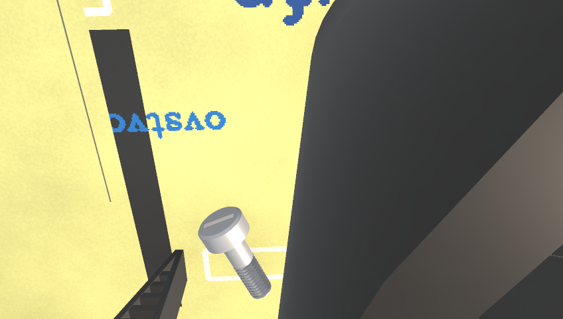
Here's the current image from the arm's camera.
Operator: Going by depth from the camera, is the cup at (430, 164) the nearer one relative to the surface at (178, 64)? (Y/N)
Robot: Y
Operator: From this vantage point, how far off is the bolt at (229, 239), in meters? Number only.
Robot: 0.113
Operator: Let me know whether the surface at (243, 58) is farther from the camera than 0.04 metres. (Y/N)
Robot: Y
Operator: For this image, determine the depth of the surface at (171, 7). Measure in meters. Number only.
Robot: 0.097
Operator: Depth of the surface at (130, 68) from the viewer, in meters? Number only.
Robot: 0.104
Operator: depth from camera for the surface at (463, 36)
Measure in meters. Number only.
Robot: 0.013
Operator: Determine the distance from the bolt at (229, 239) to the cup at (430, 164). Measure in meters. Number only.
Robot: 0.107
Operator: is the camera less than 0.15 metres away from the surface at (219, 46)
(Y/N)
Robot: Y
